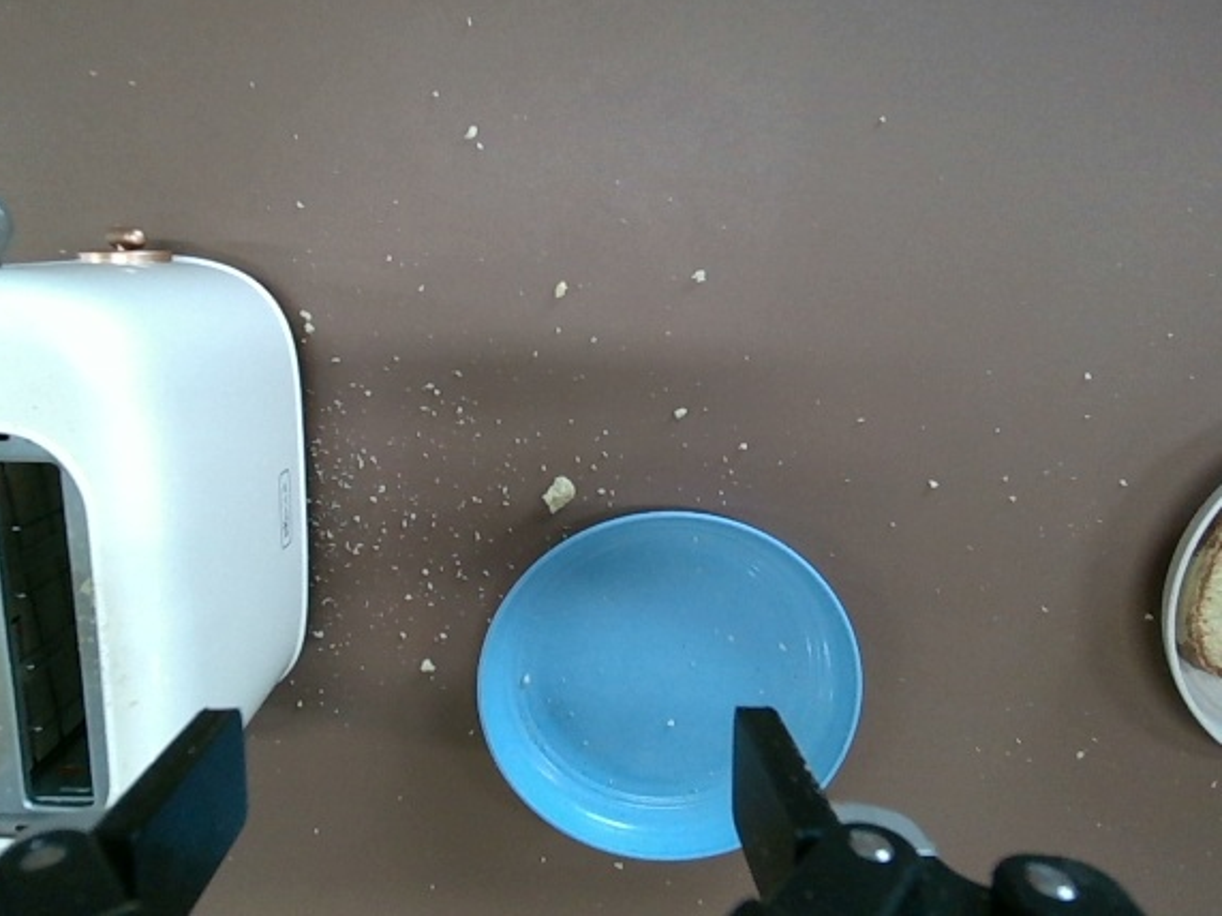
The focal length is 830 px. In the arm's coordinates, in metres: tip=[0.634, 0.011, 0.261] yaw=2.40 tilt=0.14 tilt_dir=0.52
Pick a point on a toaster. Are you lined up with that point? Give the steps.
Toaster: at (131, 489)
Where the gripper would land: (544, 420)
Error right in the picture ~ -0.130 m
Error up in the picture ~ 0.015 m (measured in the arm's xy plane; from this camera angle, the point appears below the landing spot)
Picture right, in the arm's axes = (cos(yaw), sin(yaw)) = (cos(2.40), sin(2.40)) = (-0.737, 0.675)
Picture up, in the arm's axes = (-sin(yaw), cos(yaw)) = (-0.675, -0.737)
Move = error right * picture right + error up * picture up = -0.130 * (-0.737, 0.675) + 0.015 * (-0.675, -0.737) = (0.086, -0.099) m
New position = tip + move = (0.634, 0.011) + (0.086, -0.099) = (0.720, -0.088) m
Distance to move = sqrt(0.086**2 + (-0.099)**2) = 0.131 m
Lined up (within 0.02 m)? 0.131 >= 0.02, so no
